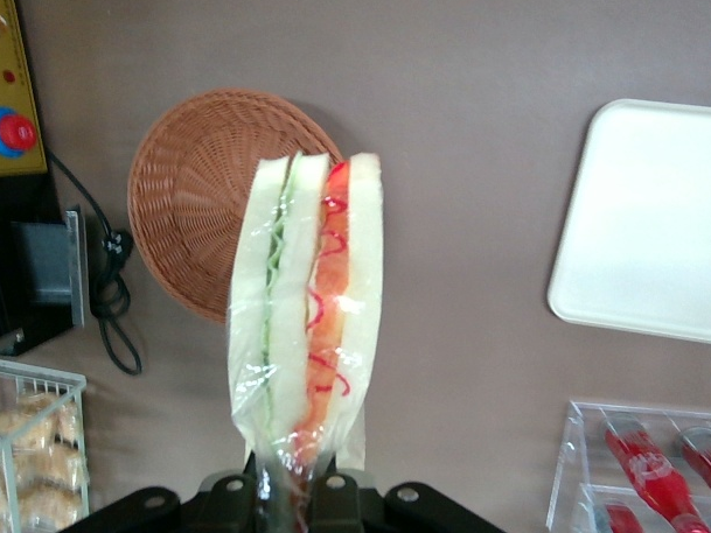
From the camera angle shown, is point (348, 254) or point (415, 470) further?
point (415, 470)

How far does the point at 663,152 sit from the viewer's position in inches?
20.06

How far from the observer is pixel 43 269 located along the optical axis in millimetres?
596

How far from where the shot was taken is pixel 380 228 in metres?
0.155

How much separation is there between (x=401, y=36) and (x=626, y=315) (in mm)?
436

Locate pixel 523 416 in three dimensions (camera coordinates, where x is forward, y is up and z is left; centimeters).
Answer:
(62.3, -21.0, -23.4)

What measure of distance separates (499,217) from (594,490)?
0.419m

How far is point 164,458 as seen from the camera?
736 mm

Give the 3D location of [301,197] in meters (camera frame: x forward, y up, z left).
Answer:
(0.161, 0.024, 0.019)

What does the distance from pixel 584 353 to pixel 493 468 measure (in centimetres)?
21.5

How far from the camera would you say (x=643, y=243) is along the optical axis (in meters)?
0.538

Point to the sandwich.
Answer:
[307,330]

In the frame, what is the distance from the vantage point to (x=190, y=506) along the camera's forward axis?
0.111 metres

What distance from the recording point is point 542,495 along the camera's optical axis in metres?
0.651

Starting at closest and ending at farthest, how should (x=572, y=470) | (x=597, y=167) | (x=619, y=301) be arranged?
(x=597, y=167) < (x=619, y=301) < (x=572, y=470)

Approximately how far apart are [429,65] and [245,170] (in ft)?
0.834

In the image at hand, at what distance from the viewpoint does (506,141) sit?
0.534m

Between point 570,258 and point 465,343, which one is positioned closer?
point 570,258
